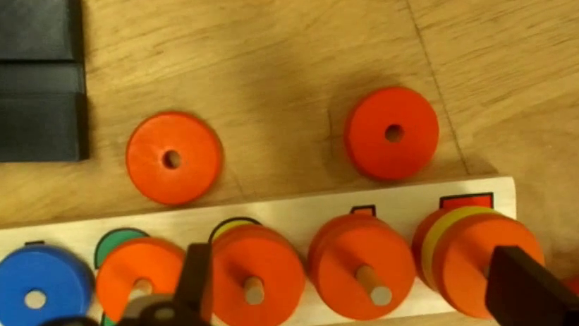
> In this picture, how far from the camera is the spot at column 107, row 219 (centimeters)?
It's 19.7 centimeters away.
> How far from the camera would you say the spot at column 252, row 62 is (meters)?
0.208 meters from the camera.
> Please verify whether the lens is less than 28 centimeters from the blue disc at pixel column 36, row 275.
Yes.
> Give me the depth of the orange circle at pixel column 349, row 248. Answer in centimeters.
Approximately 19.0 centimeters.
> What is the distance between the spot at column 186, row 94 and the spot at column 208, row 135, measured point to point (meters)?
Around 0.023 meters, point to point.
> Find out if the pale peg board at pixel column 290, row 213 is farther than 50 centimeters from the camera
No.
